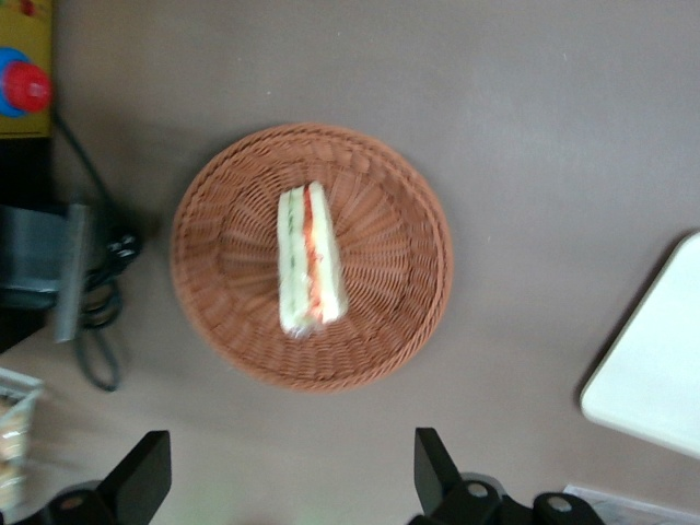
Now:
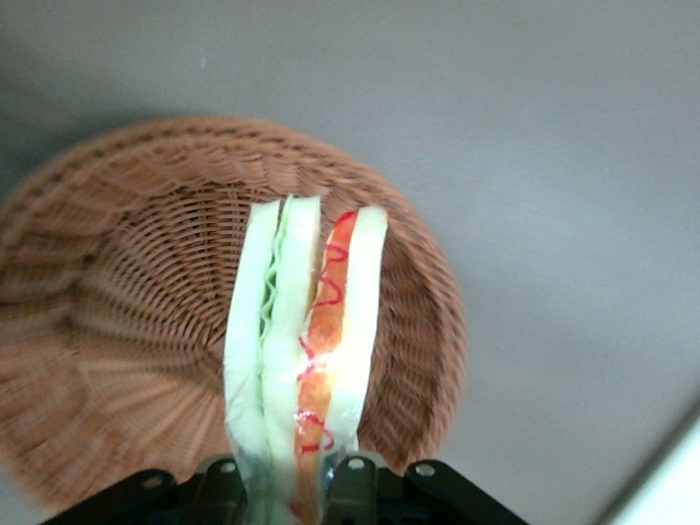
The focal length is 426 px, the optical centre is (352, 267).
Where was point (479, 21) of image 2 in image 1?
[431, 27]
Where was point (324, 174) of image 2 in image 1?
[345, 144]
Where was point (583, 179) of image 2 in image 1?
[526, 114]
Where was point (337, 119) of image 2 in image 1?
[351, 109]
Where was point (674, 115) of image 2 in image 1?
[586, 55]
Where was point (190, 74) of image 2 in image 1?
[262, 102]
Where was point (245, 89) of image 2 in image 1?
[294, 103]
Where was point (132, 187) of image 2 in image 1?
[243, 173]
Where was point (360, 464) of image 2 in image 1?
on the gripper
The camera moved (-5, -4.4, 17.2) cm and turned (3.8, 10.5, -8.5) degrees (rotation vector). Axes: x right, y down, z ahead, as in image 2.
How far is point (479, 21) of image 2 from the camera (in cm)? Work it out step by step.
Match in image 1: (431, 27)
Lens distortion: small
Corrected for the turn = (431, 27) rotated by (-3.8, -10.5, 8.5) degrees = (382, 76)
Parallax in x = 382 - 479 = -97 px
Pixels from centre = 382 - 352 = 30 px
Depth = (focal length × move right - pixels from centre × move ahead) / parallax = (426 × (-5) - 30 × 17.2) / (-97) = (-2130 - 516) / (-97) = -2646 / (-97) = 27.3 cm
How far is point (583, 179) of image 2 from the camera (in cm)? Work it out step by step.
Match in image 1: (526, 114)
Lens distortion: small
Corrected for the turn = (526, 114) rotated by (-3.8, -10.5, 8.5) degrees = (455, 173)
Parallax in x = 455 - 583 = -128 px
Pixels from centre = 455 - 352 = 103 px
Depth = (focal length × move right - pixels from centre × move ahead) / parallax = (426 × (-5) - 103 × 17.2) / (-128) = (-2130 - 1771.6) / (-128) = -3901.6 / (-128) = 30.5 cm
